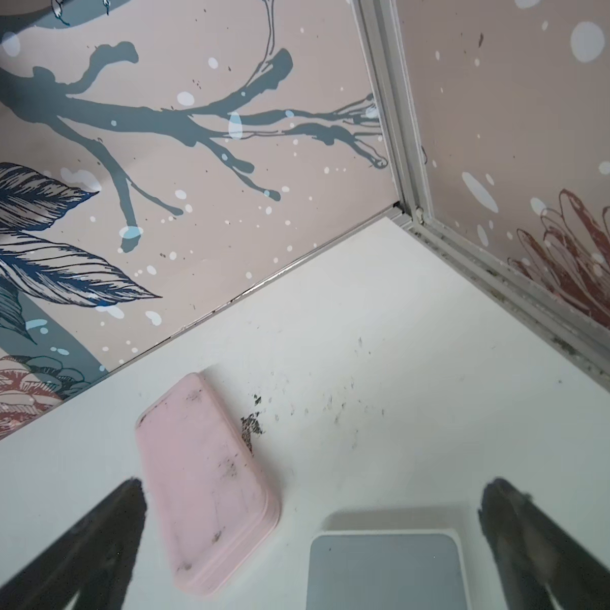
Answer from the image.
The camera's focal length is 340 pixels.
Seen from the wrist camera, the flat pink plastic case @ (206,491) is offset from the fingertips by 4 in left.
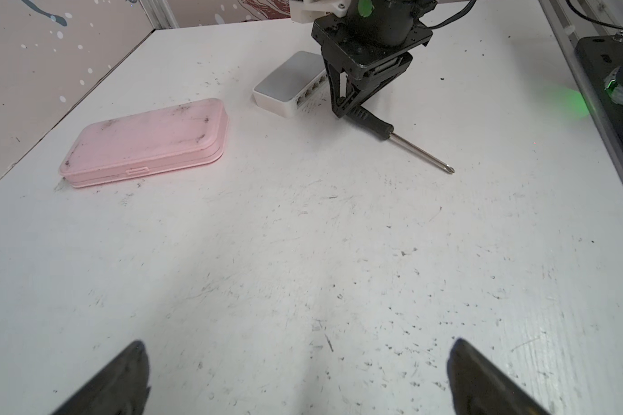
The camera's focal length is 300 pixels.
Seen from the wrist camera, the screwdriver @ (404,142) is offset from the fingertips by 5 in right.
